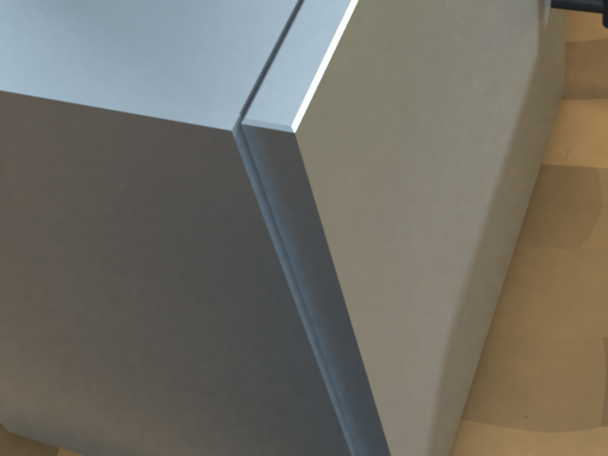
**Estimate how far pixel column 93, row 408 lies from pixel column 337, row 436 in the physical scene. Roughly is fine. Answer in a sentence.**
It's about 5 in.

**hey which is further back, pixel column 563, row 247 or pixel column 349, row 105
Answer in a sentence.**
Pixel column 563, row 247 is further.

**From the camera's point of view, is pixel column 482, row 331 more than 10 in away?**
yes

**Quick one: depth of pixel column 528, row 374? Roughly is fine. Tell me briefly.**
Estimated at 20 in.

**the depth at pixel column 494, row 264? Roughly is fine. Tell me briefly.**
Somewhere near 20 in.

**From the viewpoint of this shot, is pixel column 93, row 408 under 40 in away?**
yes

